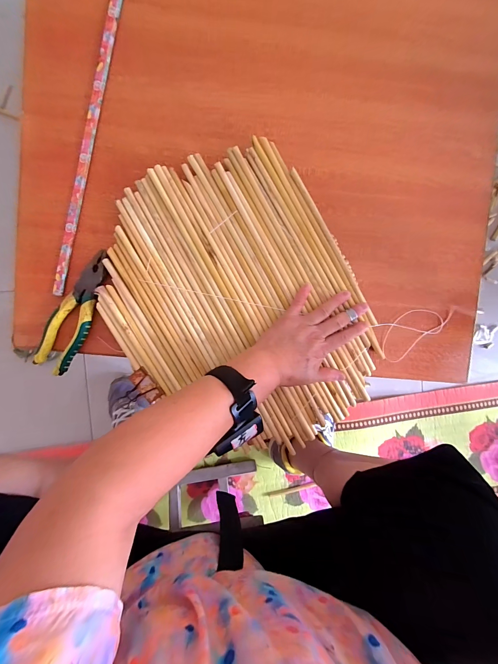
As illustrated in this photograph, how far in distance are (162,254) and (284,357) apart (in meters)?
0.222

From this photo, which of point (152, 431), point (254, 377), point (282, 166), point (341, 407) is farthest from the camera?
point (341, 407)

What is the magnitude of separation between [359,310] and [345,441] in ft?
1.319

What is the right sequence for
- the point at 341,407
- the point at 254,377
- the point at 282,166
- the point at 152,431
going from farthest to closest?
the point at 341,407
the point at 282,166
the point at 254,377
the point at 152,431

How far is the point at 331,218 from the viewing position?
414 millimetres

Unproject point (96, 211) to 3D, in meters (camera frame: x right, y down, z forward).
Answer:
(-0.224, -0.177, 0.404)

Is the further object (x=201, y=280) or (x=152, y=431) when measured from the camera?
(x=201, y=280)

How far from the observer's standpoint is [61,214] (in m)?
0.406

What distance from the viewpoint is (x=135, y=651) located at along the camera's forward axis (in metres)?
0.183

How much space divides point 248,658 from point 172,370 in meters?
0.290

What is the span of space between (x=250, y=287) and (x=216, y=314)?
0.205 feet

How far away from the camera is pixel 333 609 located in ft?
0.820

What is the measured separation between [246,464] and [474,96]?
772 mm

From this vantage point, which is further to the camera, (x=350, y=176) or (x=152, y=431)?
(x=350, y=176)

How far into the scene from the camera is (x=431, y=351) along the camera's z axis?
432 millimetres

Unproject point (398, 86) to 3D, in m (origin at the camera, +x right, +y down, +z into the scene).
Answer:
(0.216, -0.356, 0.400)

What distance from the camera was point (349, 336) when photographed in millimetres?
389

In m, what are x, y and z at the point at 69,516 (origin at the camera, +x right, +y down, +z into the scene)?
(-0.118, 0.122, 0.182)

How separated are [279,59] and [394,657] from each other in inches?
26.31

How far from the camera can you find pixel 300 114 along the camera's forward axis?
40.0 centimetres

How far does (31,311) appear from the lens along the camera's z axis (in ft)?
1.352

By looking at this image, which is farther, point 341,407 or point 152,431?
point 341,407

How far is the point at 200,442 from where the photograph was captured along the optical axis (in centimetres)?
26.6
